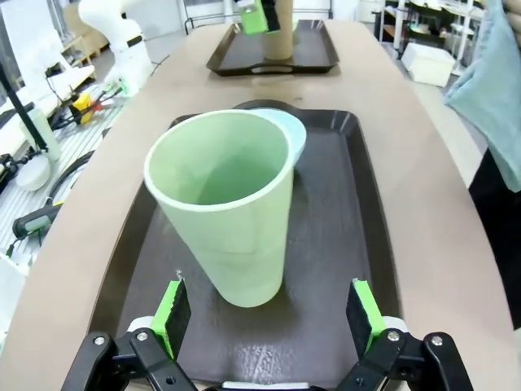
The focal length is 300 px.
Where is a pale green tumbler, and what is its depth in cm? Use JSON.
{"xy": [220, 169], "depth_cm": 21.5}
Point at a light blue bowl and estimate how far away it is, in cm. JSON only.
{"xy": [299, 130], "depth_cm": 34.9}
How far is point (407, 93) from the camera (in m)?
0.513
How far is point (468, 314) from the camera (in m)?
0.239
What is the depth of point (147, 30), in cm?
361.7
